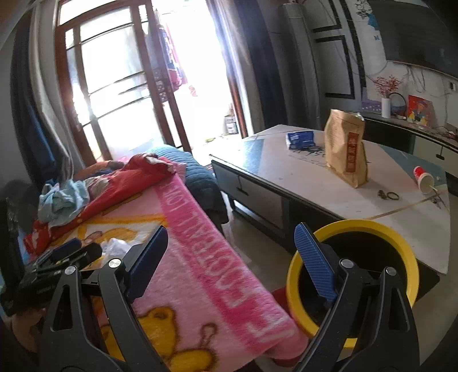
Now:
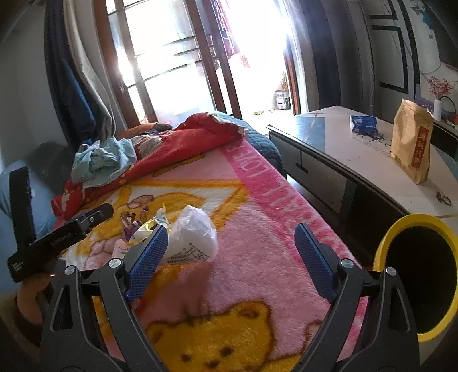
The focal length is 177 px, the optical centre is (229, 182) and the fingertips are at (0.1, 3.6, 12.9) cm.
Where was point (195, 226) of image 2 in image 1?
[116, 252]
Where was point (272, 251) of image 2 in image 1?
[178, 269]
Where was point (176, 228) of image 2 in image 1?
[106, 254]
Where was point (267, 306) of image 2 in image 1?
[173, 310]
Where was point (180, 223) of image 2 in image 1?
[106, 251]
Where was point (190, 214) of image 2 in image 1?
[113, 244]
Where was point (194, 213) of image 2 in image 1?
[116, 243]
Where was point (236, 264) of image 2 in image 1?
[153, 280]
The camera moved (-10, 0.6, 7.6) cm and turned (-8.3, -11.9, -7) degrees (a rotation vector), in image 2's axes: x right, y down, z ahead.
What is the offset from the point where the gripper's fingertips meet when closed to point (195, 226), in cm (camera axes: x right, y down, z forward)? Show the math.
Same point in image 1: (116, 252)
Lens distortion: too large to triangulate
Depth ≈ 19.3 cm
Right of the camera ≈ -3.9 cm
Down from the camera ≈ 5.0 cm
From the fingertips = (right, down, depth) - fingertips = (-3.9, 5.0, 19.3) - (0.1, 3.6, 12.9) = (-4.0, 1.4, 6.4) cm
If I closed now, would that point be between the fingertips? no
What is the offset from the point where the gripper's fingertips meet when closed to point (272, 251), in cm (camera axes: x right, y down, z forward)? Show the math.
Same point in image 1: (178, 269)
Lens distortion: too large to triangulate
Depth ≈ 22.1 cm
Right of the camera ≈ 5.8 cm
Down from the camera ≈ 9.3 cm
From the fingertips = (right, down, depth) - fingertips = (5.8, 9.3, 22.1) - (0.1, 3.6, 12.9) = (5.7, 5.7, 9.2) cm
If I closed now, would that point be between the fingertips? no
